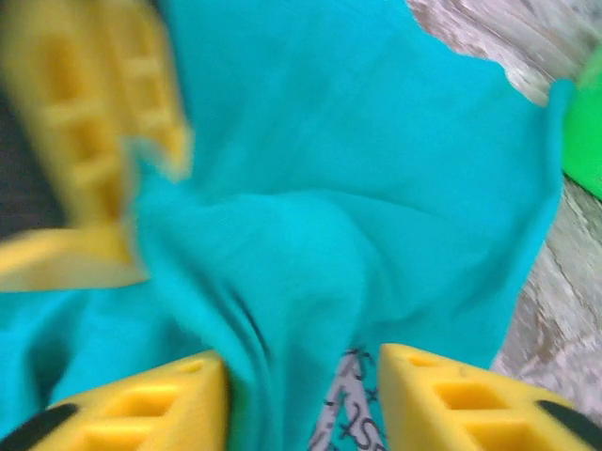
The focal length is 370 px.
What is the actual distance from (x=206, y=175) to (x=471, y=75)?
8.78 inches

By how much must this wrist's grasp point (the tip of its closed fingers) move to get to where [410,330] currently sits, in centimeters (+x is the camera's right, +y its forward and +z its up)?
(5.9, 11.1, -2.3)

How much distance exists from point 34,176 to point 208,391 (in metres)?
0.051

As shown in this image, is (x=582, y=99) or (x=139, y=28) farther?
(x=582, y=99)

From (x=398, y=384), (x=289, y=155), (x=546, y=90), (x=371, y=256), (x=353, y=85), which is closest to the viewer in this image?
(x=398, y=384)

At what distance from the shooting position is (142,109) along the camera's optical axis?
8.0 cm

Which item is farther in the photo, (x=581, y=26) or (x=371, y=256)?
(x=581, y=26)

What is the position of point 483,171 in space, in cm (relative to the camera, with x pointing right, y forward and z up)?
(12.9, 26.0, 3.9)

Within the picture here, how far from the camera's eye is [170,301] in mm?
83

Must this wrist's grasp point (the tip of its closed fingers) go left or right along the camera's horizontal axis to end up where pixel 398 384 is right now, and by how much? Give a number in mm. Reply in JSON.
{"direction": "right", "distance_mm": 20}

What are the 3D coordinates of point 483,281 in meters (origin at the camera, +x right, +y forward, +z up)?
(0.111, 0.223, -0.034)

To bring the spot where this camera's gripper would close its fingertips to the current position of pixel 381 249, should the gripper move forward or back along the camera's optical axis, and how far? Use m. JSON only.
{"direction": "forward", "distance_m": 0.121}

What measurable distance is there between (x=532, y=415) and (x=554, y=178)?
25.0 centimetres

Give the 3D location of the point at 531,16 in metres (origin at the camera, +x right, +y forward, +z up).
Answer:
(0.235, 0.372, 0.214)

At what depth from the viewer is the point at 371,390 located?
0.187 meters

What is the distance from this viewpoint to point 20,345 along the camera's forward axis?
15.4 centimetres

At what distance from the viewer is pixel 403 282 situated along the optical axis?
210mm

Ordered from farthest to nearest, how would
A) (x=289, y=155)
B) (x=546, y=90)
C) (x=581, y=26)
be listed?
(x=581, y=26), (x=546, y=90), (x=289, y=155)

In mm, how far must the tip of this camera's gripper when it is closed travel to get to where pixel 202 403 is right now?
30

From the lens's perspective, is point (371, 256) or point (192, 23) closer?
point (371, 256)

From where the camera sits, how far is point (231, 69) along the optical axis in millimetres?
249

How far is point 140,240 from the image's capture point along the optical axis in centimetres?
8.0

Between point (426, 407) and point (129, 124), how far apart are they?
0.258 feet

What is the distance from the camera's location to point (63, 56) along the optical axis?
55mm

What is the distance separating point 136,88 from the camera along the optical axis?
0.249 feet

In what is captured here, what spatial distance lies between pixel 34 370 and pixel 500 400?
176 mm

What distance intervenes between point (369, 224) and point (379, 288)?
0.039 metres
